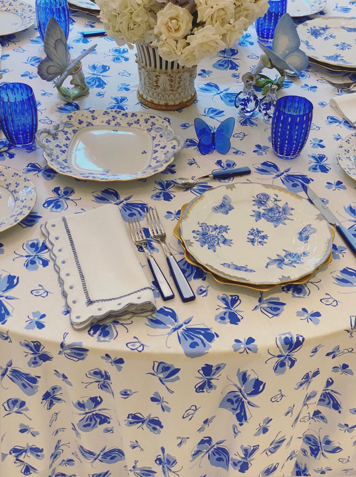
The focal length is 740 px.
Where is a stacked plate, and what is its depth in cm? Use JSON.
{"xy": [254, 235], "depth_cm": 131.5}
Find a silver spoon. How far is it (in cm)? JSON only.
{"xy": [212, 176], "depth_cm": 144.8}
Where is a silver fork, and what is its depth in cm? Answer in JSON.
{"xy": [169, 257], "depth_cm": 127.2}
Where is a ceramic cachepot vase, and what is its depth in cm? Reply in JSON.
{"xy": [163, 81], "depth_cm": 158.4}
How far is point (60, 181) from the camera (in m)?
1.433
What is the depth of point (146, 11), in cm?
140.6
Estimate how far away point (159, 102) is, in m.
1.631
